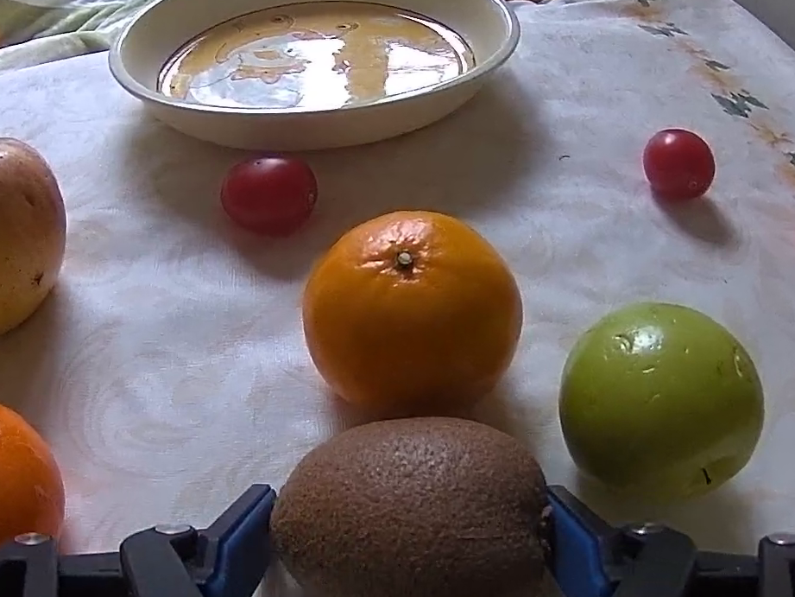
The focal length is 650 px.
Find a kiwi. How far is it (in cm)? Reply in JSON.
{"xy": [406, 522], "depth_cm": 11.0}
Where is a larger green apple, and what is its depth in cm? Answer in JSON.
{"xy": [660, 404], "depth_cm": 13.4}
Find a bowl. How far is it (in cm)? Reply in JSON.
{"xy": [339, 50], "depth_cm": 30.5}
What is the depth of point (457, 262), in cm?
15.5
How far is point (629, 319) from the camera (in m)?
0.15
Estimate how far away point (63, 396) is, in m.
0.18
